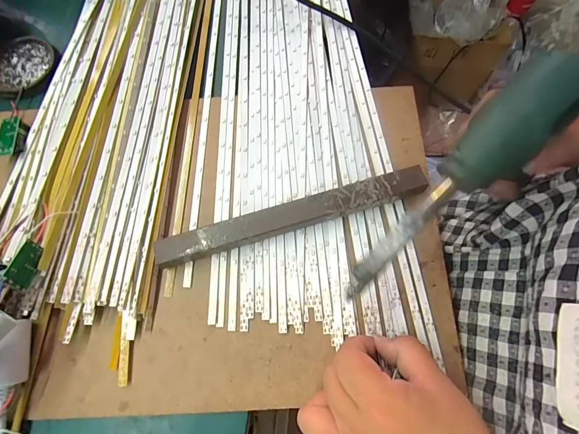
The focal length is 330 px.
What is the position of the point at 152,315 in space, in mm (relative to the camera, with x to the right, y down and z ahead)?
(-104, 75, 250)

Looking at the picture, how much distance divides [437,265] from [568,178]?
4.03 inches

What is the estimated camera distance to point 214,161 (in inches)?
11.40

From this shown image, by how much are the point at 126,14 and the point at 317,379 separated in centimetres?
38.1

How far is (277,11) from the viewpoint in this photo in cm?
33.3

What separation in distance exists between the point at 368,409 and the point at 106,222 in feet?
0.76

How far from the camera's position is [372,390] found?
18.5 cm

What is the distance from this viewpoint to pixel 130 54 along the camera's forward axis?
31.1 centimetres

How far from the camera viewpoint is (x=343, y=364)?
0.20 meters

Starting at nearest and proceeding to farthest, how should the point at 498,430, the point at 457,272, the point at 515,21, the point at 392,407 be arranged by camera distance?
the point at 392,407 → the point at 498,430 → the point at 457,272 → the point at 515,21

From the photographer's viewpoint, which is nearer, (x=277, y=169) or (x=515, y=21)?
(x=277, y=169)

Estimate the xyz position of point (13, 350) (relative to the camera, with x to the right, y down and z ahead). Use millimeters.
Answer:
(-195, 94, 231)

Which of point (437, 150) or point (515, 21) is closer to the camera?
point (515, 21)

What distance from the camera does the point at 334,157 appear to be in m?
0.29

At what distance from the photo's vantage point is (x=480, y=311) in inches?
9.95

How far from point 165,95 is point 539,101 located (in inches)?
11.20

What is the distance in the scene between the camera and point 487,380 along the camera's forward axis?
235 millimetres

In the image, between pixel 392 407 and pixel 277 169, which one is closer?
pixel 392 407

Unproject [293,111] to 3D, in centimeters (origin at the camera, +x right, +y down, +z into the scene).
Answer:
(0.4, -9.8, 30.2)

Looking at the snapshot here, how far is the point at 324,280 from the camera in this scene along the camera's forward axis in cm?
25.5

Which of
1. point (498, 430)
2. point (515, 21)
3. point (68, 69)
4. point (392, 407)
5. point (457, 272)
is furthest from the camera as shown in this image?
point (515, 21)

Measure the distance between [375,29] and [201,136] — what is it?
792 millimetres

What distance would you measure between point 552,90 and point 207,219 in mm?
241
